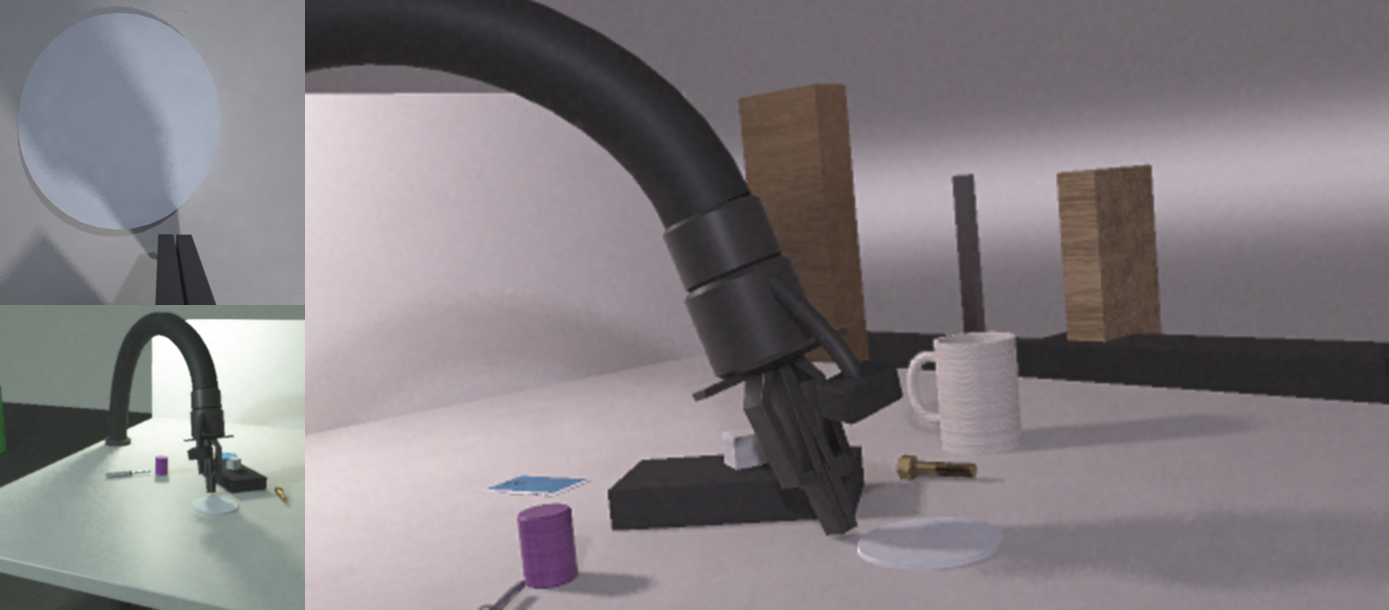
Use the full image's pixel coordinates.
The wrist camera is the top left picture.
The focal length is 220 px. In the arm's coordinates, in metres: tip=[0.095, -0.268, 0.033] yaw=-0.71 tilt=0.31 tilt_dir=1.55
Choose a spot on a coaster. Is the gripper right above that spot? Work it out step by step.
Coaster: pixel (119, 121)
Spot straight below the gripper: (175, 249)
Offset right in the picture: about -0.026 m
Offset up in the picture: about 0.059 m
Picture right, in the arm's axes = (cos(yaw), sin(yaw)) = (cos(-0.71), sin(-0.71)) = (0.758, -0.652)
Picture up, in the arm's axes = (-sin(yaw), cos(yaw)) = (0.652, 0.758)
Move = offset right * picture right + offset up * picture up = -0.026 * (0.758, -0.652) + 0.059 * (0.652, 0.758) = (0.019, 0.062) m
Target = tip + move = (0.095, -0.268) + (0.019, 0.062) = (0.114, -0.206) m
Distance to move = sqrt(0.019^2 + 0.062^2) = 0.065 m
Lined up (within 0.02 m)? 0.065 >= 0.02, so no
